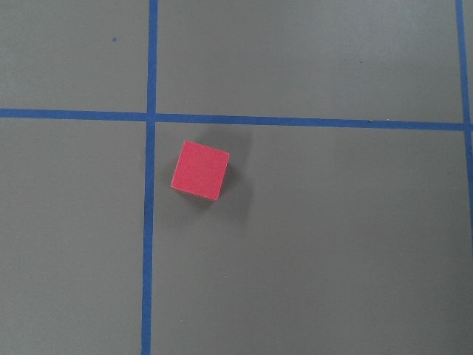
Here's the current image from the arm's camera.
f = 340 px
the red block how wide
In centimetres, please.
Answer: 4.9 cm
